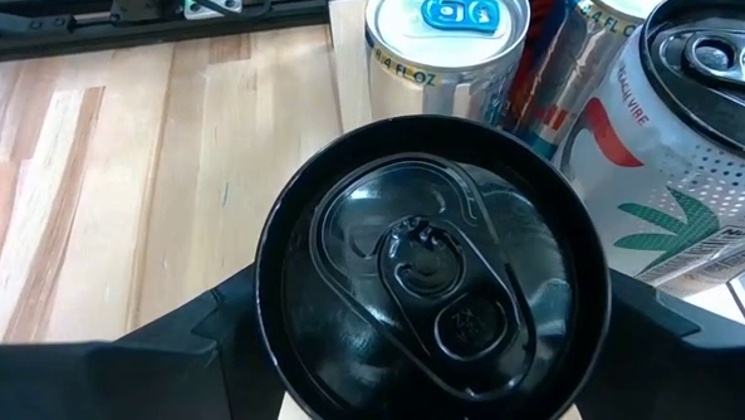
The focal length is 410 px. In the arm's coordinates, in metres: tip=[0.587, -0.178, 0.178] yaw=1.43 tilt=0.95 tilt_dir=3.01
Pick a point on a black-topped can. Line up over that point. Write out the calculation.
Black-topped can: pixel (432, 267)
Going straight down, the gripper lands at: (428, 258)
Gap right in the image ≈ -0.002 m
Gap up in the image ≈ -0.014 m
Image right, in the arm's axes = (cos(yaw), sin(yaw)) = (cos(1.43), sin(1.43)) = (0.140, 0.990)
Image up, in the arm's axes = (-sin(yaw), cos(yaw)) = (-0.990, 0.140)
Move = gap right · image right + gap up · image up = -0.002 · (0.140, 0.990) + (-0.014) · (-0.990, 0.140) = (0.014, -0.004) m
Goal = tip + move = (0.587, -0.178) + (0.014, -0.004) = (0.601, -0.182) m
Length of the move = √(0.014² + (-0.004)²) = 0.015 m
Lined up before moving (within 0.02 m)? 0.015 < 0.02, so yes
